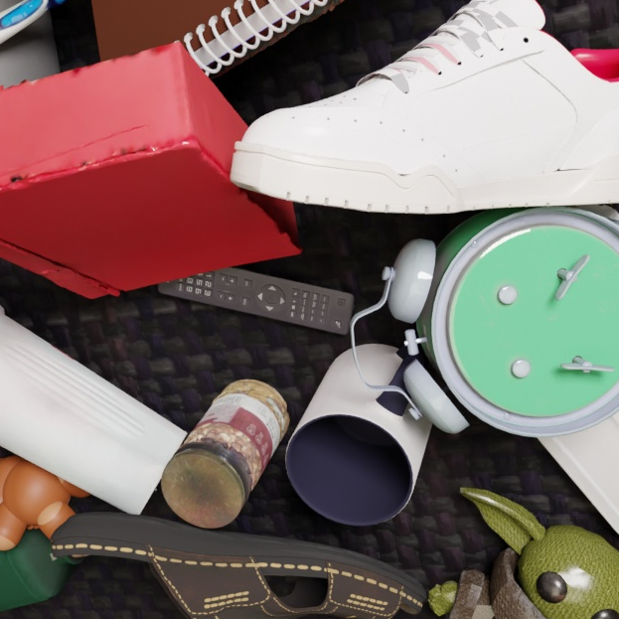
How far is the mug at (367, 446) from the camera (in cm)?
57.6
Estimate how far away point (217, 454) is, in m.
0.591
